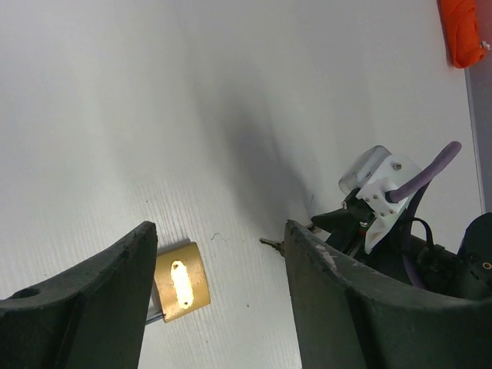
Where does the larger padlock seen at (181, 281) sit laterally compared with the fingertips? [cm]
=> Laterally, the larger padlock seen at (181, 281) lies away from the gripper tips by 3.9 centimeters left.
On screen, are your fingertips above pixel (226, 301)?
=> Yes.
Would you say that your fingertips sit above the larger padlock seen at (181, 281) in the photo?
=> Yes.
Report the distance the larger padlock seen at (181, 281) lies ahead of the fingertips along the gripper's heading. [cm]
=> Along where the gripper points, the separation between its tips and the larger padlock seen at (181, 281) is 5.2 centimeters.
